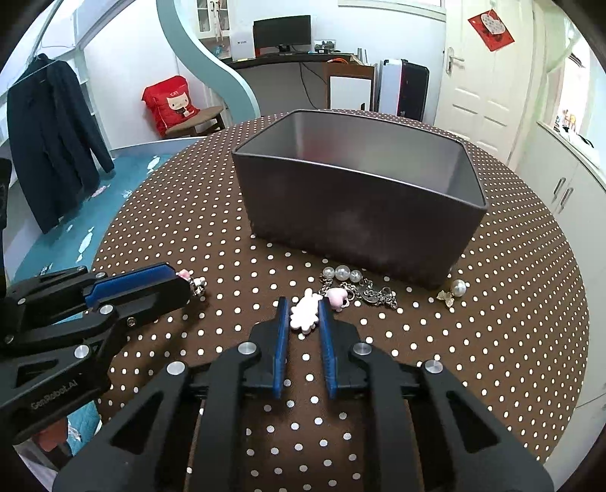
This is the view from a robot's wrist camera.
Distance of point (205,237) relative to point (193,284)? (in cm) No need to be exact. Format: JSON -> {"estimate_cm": 5}
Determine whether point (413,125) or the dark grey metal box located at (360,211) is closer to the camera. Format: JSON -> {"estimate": "dark grey metal box located at (360,211)"}
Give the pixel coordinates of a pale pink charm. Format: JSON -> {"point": [337, 298]}
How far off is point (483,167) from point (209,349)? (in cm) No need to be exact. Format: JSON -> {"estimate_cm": 38}
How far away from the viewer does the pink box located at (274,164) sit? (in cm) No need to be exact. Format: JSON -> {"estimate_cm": null}
